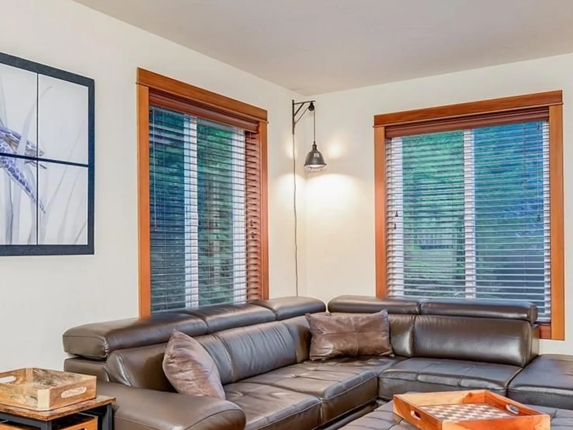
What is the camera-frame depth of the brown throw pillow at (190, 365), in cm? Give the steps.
Edges: (182, 332), (182, 394)
Actual span parallel to the image plane: about 30.3 cm
Apparent span = 394 - 332 = 62 px
Focal length: about 620 px
Distance from the camera = focal length * actual span / apparent span = 620 * 30.3 / 62 = 303.0 cm
